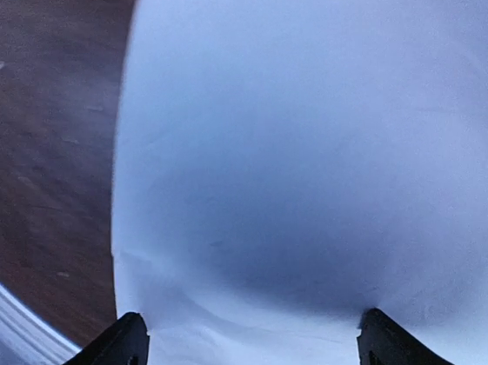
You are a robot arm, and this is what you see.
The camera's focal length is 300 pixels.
The distance from the fingertips to the paper at [313, 139] is sixty-eight millimetres.
